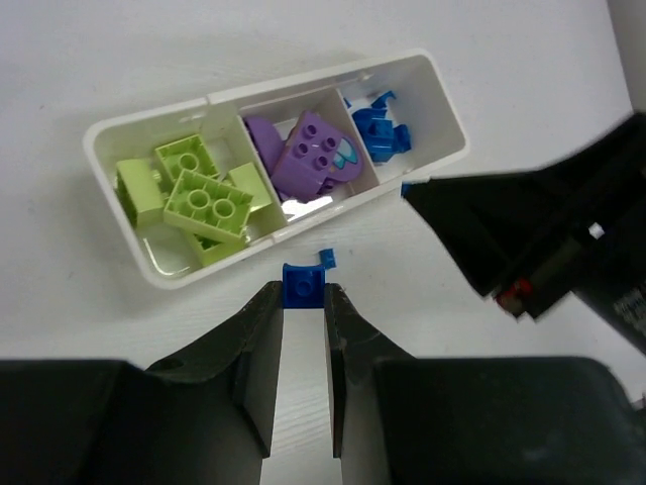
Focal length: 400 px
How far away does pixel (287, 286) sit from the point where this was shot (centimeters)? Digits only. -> 14.7
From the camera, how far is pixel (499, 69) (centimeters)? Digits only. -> 47.1
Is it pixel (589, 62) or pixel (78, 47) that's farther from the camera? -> pixel (589, 62)
